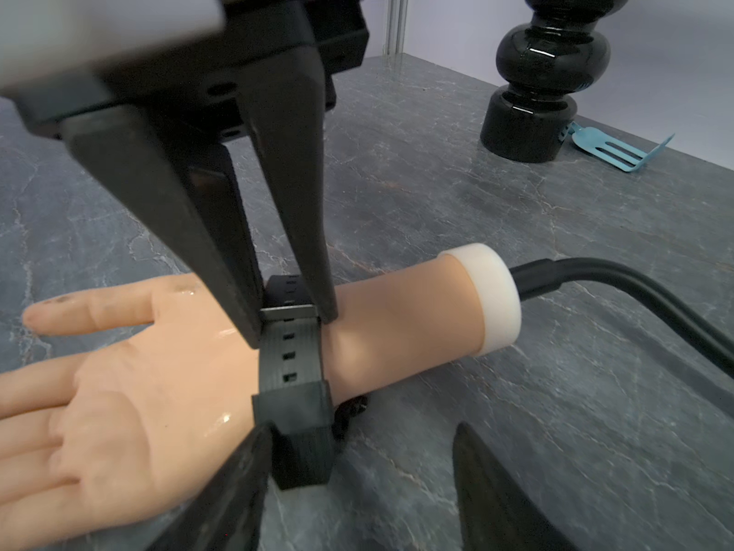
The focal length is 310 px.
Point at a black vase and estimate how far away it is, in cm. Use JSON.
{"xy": [553, 54], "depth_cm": 28.6}
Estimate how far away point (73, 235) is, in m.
0.236
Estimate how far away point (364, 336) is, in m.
0.115
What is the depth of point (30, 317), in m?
0.130
